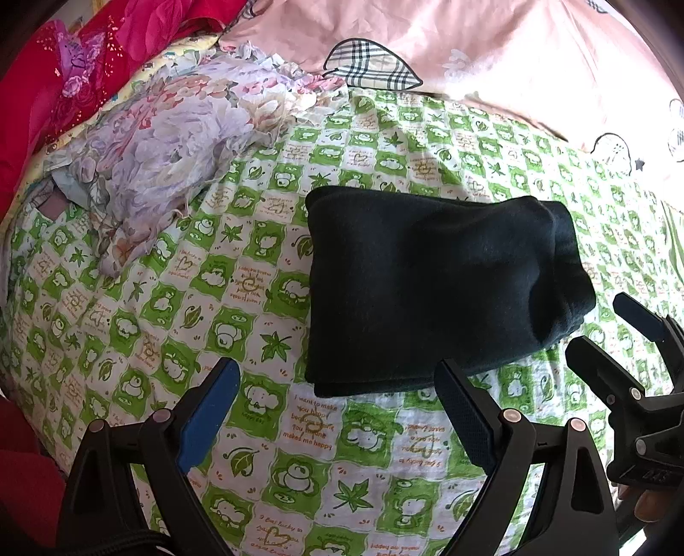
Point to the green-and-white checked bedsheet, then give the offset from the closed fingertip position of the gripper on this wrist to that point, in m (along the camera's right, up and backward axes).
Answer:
(265, 432), offset (-0.049, -0.067, -0.030)

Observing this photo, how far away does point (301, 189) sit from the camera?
0.279 m

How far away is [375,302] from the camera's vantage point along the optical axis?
0.508 ft

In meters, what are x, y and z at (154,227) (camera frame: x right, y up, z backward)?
(-0.203, 0.067, -0.239)

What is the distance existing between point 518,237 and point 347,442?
19.8cm

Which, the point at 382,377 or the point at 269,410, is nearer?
the point at 382,377

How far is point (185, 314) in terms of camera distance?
209 millimetres

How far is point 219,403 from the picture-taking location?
0.088m

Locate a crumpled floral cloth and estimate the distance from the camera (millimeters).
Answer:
(171,158), 238 millimeters

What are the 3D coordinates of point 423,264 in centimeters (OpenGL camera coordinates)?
(5.9, 1.5, -17.0)

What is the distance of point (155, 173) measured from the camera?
9.05 inches

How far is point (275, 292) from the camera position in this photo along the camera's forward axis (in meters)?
0.222

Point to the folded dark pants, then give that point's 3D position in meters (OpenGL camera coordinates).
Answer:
[432, 291], at (0.061, -0.003, -0.160)

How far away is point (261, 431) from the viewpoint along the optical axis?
0.526ft

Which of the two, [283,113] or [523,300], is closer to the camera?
[523,300]

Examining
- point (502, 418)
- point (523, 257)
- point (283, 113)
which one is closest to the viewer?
point (502, 418)

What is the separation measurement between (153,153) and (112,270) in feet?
0.473

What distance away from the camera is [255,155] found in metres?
0.306

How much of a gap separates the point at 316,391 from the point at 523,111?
20.49 inches

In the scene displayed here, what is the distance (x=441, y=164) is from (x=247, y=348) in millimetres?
284
